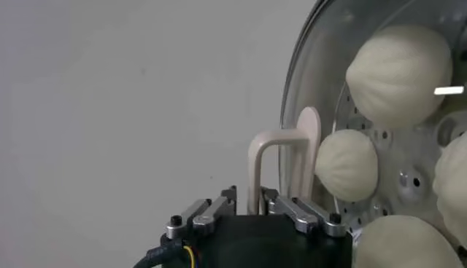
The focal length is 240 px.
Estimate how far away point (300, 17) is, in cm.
51.2
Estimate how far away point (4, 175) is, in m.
0.498
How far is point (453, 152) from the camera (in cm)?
12.6
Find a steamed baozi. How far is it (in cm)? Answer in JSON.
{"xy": [346, 171], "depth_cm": 24.0}
